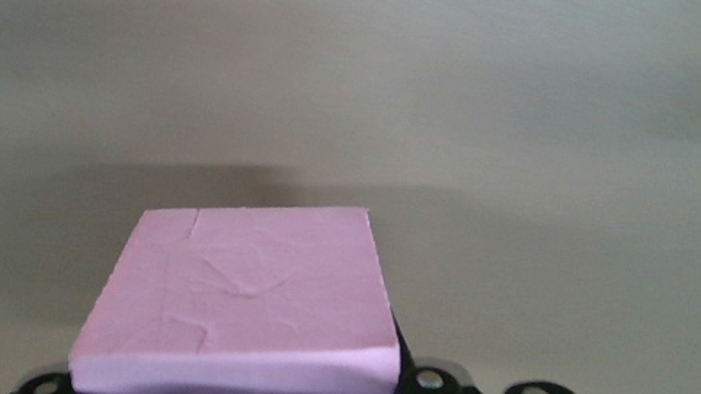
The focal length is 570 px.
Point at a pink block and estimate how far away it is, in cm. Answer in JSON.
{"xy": [237, 339], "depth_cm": 11.0}
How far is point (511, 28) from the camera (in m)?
0.198
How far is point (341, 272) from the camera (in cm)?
13.3
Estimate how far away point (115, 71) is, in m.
0.202
